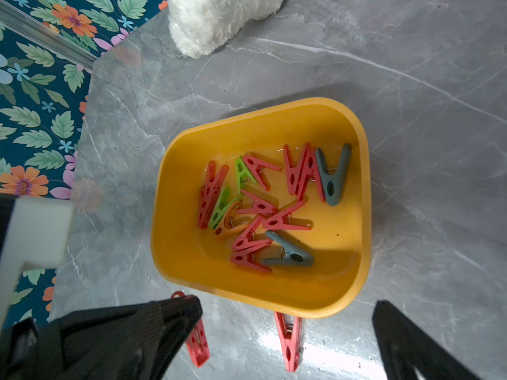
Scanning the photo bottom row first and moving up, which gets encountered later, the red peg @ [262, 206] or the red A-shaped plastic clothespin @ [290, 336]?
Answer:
the red peg
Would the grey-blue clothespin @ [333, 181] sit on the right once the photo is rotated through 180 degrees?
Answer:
no
